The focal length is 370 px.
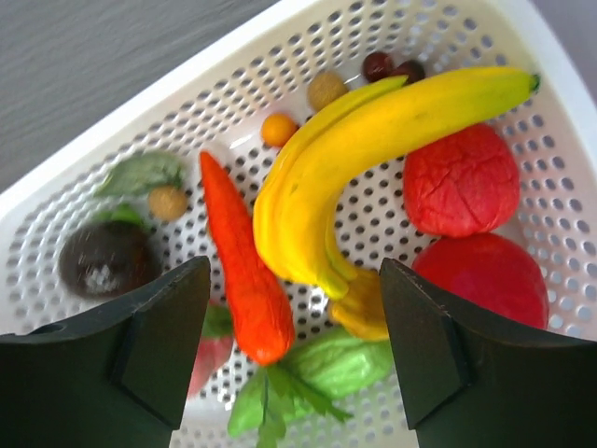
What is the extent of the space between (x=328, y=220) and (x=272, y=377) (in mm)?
103

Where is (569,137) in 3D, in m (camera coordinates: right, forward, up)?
(0.122, 0.164, 0.039)

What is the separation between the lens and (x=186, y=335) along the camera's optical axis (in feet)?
0.398

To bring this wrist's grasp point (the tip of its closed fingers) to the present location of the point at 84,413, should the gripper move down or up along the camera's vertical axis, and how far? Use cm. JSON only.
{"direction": "down", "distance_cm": 1.8}

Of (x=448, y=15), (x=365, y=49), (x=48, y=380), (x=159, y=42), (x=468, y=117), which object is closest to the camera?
(x=48, y=380)

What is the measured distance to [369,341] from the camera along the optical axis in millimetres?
231

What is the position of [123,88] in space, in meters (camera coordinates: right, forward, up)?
(-0.137, 0.281, 0.105)

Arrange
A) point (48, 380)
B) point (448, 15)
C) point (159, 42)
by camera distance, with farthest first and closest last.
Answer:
point (159, 42), point (448, 15), point (48, 380)

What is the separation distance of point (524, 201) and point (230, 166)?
0.197 meters

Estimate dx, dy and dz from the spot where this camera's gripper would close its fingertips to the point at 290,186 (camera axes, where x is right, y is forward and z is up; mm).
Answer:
(-2, 42, 38)

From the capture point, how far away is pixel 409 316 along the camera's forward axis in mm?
111

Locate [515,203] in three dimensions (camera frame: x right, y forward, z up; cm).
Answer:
(11.6, 19.5, 1.1)

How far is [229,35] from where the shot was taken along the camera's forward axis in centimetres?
17.9

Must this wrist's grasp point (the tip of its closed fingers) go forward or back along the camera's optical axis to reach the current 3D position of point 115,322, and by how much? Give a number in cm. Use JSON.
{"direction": "back", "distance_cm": 7.0}

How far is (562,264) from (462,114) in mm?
118

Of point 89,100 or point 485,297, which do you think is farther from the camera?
point 89,100

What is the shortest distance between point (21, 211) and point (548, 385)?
0.270m

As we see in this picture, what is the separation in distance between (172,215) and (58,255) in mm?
90

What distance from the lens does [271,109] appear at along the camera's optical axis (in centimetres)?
25.2

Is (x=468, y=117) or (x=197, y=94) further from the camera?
(x=197, y=94)

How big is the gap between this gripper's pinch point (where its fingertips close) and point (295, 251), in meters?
0.063

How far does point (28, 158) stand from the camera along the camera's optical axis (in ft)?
0.994

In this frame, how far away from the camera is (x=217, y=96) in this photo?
211mm

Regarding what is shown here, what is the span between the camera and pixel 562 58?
156mm

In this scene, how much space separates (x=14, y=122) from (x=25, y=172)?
0.135ft

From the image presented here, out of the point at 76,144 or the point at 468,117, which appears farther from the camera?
the point at 76,144

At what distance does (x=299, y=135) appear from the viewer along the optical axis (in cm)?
20.6
